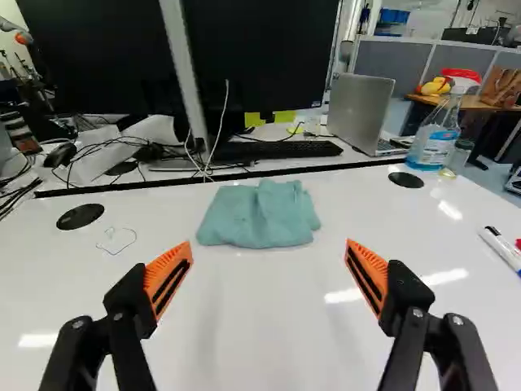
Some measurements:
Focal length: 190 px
Judging by the image, which way, down or up, should the green towel at 269,215 go to reach the keyboard at 234,151? Return JSON.
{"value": "up"}
Does the laptop have to shift right or left so it's in the horizontal middle of the photo? Return JSON.
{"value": "left"}
Given the laptop, is the keyboard at 234,151 left or right of it in the image? Return JSON.
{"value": "left"}
Which way across the photo must the laptop be dragged so that it reaches the green towel at 269,215? Answer right or left. Return JSON.
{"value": "left"}
Would a robot that picked up the laptop and carried it to the green towel at 269,215 need to move it farther from the camera or closer to the camera? Return JSON.
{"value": "closer"}
Which vertical direction in the frame gets the laptop over to the green towel at 269,215? Return JSON.
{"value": "down"}
